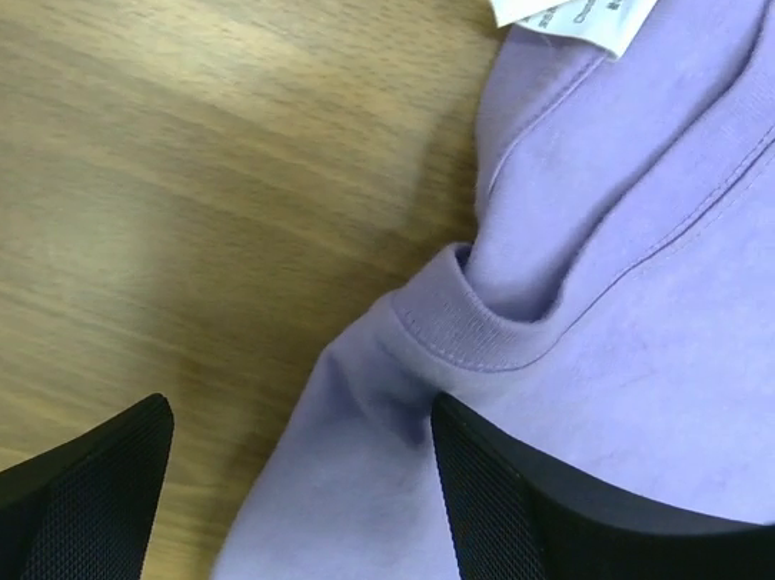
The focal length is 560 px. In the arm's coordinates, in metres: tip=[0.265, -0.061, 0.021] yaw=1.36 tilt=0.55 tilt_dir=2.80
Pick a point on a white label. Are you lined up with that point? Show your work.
White label: at (605, 17)
Spot straight below the gripper: (299, 397)
Error right in the picture ≈ 0.070 m
Error up in the picture ≈ 0.091 m
Picture right, in the arm's axes = (cos(yaw), sin(yaw)) = (cos(1.36), sin(1.36)) = (0.209, 0.978)
Picture up, in the arm's axes = (-sin(yaw), cos(yaw)) = (-0.978, 0.209)
Move = error right × picture right + error up × picture up = 0.070 × (0.209, 0.978) + 0.091 × (-0.978, 0.209) = (-0.074, 0.087) m
Target = tip + move = (0.265, -0.061) + (-0.074, 0.087) = (0.191, 0.026) m
Length of the move = √((-0.074)² + 0.087²) = 0.114 m
Lined up (within 0.02 m)? 0.114 ≥ 0.02, so no
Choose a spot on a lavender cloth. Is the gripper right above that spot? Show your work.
Lavender cloth: at (601, 325)
Spot straight below the gripper: (299, 397)
Error right in the picture ≈ 0.083 m
Error up in the picture ≈ 0.018 m
Picture right, in the arm's axes = (cos(yaw), sin(yaw)) = (cos(1.36), sin(1.36)) = (0.209, 0.978)
Picture up, in the arm's axes = (-sin(yaw), cos(yaw)) = (-0.978, 0.209)
Move = error right × picture right + error up × picture up = 0.083 × (0.209, 0.978) + 0.018 × (-0.978, 0.209) = (0.000, 0.085) m
Target = tip + move = (0.265, -0.061) + (0.000, 0.085) = (0.265, 0.024) m
Length of the move = √(0.000² + 0.085²) = 0.085 m
Lined up (within 0.02 m)? 0.085 ≥ 0.02, so no
